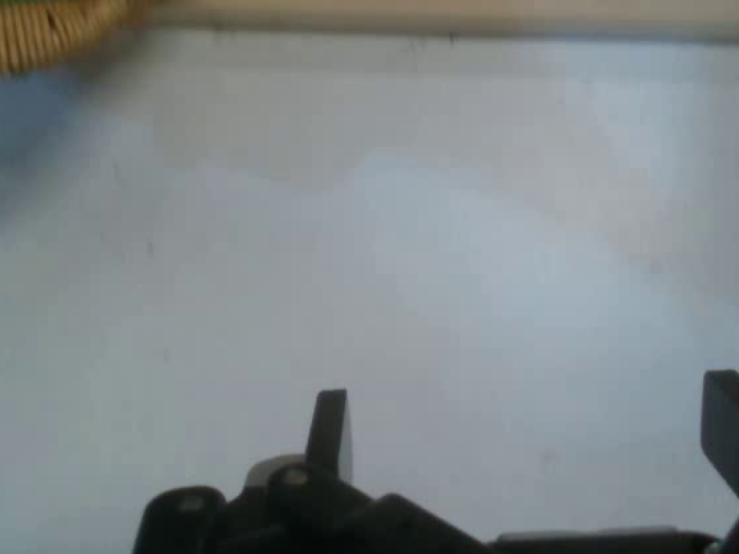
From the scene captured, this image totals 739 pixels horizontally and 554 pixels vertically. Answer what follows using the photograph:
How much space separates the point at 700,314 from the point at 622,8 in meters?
0.15

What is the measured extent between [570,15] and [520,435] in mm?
199

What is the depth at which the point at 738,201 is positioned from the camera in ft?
1.27

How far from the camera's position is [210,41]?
0.38m

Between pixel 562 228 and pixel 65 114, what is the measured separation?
23.6 centimetres

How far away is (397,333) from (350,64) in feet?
0.43

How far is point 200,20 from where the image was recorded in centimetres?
37.7

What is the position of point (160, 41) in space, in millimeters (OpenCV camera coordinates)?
(-97, -110, 374)

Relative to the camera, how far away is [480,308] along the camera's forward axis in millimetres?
372

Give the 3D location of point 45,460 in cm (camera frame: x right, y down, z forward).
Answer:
(-14.0, 8.0, 35.1)

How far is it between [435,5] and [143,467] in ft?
0.81

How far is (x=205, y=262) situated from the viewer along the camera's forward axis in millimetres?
365

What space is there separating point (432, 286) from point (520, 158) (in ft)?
0.25

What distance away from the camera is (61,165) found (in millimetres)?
365

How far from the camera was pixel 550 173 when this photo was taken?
0.38 m

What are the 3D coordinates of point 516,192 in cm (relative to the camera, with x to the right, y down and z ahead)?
(7.0, -4.0, 37.9)

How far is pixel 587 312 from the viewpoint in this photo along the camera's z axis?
1.230 feet

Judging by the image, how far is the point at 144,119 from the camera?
37.0 centimetres
